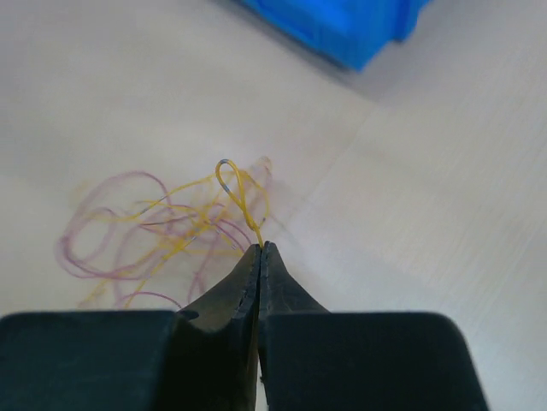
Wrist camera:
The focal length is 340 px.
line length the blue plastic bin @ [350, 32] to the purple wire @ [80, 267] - 26.7 centimetres.
